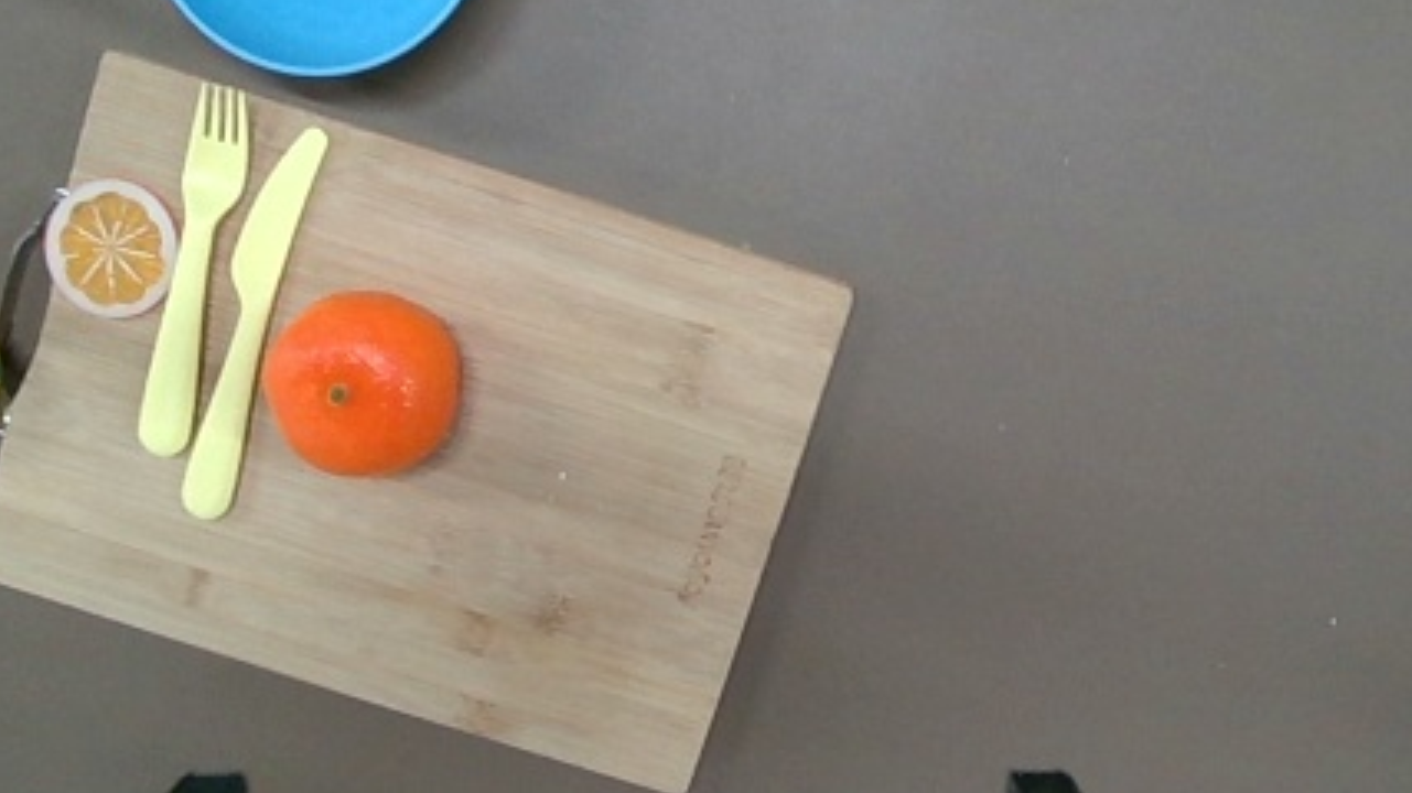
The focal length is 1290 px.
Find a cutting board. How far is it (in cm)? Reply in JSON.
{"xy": [543, 589], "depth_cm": 56.1}
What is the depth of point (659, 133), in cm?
54.6
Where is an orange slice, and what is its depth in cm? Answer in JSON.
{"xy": [110, 232], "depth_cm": 54.2}
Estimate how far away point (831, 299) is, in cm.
54.5
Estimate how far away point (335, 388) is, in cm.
49.4
